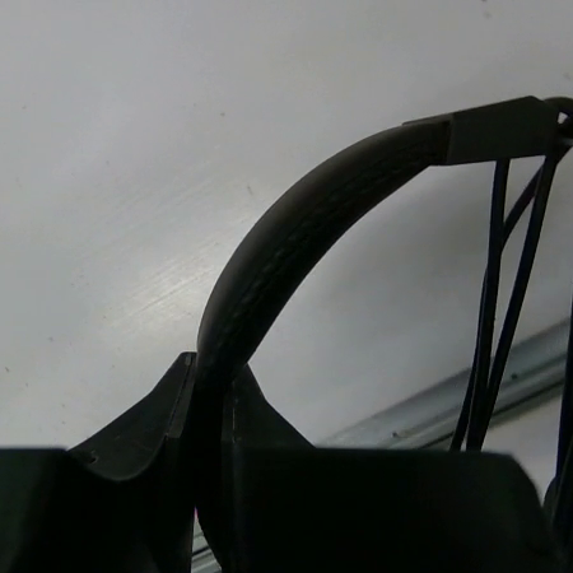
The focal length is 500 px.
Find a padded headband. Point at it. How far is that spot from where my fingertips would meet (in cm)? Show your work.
Where the fingertips would meet: pixel (213, 366), depth ≈ 14.9 cm
Padded headband: pixel (306, 222), depth ≈ 10.3 cm
Ahead = object depth - fingertip depth = 10.3 - 14.9 = -4.6 cm
Right of the fingertips ≈ 2.1 cm
Down from the fingertips ≈ -3.5 cm
Distance = √(ahead² + right² + down²) = √((-4.6)² + 2.1² + (-3.5)²) = 6.1 cm
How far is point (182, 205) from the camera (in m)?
0.368
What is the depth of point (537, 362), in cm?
33.5
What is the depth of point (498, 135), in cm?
10.1
